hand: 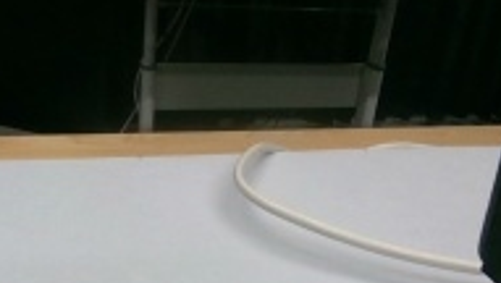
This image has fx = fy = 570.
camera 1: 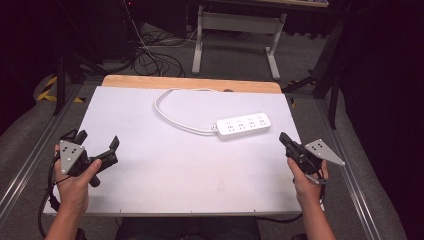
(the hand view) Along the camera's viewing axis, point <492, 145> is 62.3 cm out.
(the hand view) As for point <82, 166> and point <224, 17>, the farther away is point <224, 17>.
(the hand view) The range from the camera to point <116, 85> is 208.5 cm.
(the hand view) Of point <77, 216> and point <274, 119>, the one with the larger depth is point <274, 119>.
